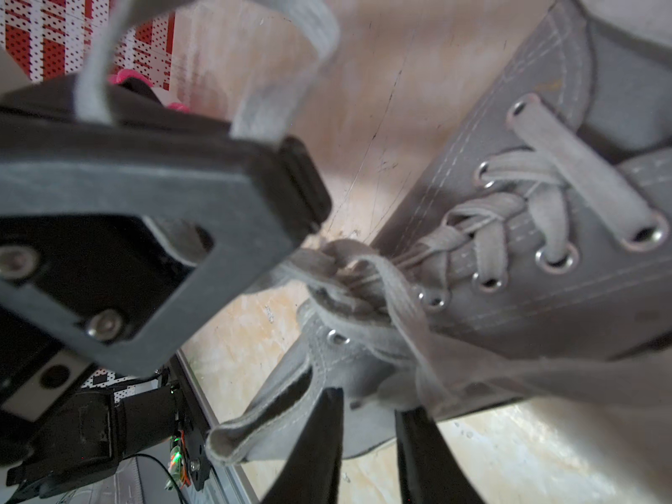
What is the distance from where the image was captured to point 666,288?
0.057 m

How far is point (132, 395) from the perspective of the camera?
0.379m

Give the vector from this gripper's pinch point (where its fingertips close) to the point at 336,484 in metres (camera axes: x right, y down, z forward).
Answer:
(-0.010, 0.012, -0.014)

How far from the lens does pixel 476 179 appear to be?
8.2cm

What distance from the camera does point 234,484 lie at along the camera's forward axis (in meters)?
0.296

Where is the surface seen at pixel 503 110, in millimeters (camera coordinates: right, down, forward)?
(49, -39, 77)

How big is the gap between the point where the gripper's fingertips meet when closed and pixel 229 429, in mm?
78

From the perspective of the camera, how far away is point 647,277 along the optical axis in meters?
0.058

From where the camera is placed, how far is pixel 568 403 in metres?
0.096

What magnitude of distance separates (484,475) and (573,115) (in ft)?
0.437

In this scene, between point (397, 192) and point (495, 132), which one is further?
point (397, 192)

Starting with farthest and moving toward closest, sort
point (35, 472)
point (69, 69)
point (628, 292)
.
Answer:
point (69, 69), point (35, 472), point (628, 292)

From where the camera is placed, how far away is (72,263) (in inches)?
2.99

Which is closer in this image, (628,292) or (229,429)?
(628,292)

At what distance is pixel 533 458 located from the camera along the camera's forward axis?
0.104 m

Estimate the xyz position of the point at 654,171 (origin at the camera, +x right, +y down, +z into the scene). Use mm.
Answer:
(69, -16, 54)

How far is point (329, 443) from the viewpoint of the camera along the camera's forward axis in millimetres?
75

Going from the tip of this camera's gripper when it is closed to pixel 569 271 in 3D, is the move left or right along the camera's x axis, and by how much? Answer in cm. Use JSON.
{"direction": "right", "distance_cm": 4.9}

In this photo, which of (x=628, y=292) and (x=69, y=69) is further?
(x=69, y=69)

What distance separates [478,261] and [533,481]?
93 millimetres

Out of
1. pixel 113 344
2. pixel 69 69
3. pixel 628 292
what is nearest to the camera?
pixel 628 292

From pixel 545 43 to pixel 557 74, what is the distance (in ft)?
0.034

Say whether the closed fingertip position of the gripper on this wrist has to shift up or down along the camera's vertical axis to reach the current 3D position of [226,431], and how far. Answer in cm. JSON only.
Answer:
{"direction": "down", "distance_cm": 2.9}

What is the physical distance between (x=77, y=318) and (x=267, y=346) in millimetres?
188

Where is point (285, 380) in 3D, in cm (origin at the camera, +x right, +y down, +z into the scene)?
(-2.2, 5.3, 12.8)
